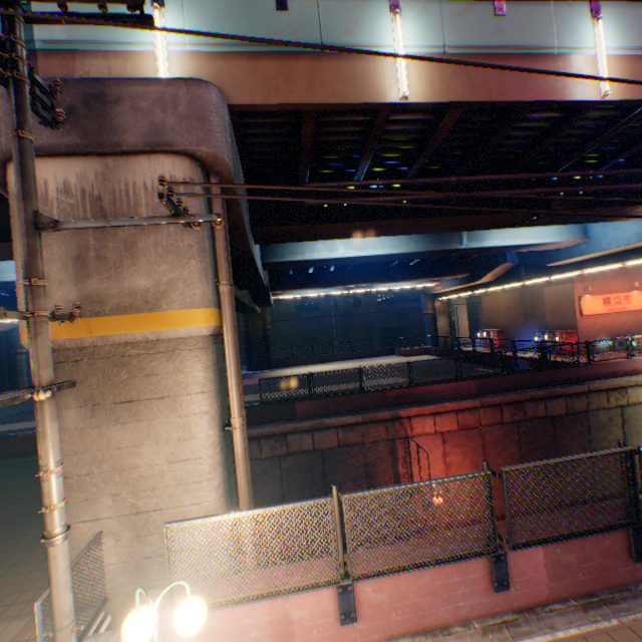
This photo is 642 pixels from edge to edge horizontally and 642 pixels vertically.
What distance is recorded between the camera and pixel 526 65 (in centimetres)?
753

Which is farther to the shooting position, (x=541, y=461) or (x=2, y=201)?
(x=2, y=201)

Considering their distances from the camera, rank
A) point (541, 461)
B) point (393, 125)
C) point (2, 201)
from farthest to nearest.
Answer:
point (2, 201) → point (393, 125) → point (541, 461)

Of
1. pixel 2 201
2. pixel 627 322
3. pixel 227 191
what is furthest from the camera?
pixel 627 322

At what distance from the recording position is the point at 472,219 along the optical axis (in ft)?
37.7

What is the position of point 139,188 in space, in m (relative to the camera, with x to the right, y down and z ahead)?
(-3.22, -2.36, 5.70)

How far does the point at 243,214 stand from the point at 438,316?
3473cm

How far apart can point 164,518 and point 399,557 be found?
4.05 metres

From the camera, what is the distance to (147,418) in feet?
18.6

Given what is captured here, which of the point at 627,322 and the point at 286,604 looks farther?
the point at 627,322

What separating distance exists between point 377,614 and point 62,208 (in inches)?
321

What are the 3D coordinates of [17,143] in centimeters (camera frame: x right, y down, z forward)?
(-368, -214, 389)

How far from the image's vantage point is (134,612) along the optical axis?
115 inches

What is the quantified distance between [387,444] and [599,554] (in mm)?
10781

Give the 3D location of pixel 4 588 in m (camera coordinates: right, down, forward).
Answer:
(-6.04, 5.10, 6.12)

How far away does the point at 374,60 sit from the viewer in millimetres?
7082

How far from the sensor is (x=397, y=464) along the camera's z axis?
612 inches

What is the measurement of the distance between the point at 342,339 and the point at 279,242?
129ft

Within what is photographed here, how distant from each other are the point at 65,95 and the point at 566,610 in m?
11.5

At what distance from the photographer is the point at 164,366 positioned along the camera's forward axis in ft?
18.8

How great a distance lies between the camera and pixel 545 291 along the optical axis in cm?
2864

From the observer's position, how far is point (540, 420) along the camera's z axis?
16.5 metres

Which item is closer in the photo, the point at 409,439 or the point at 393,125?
the point at 393,125
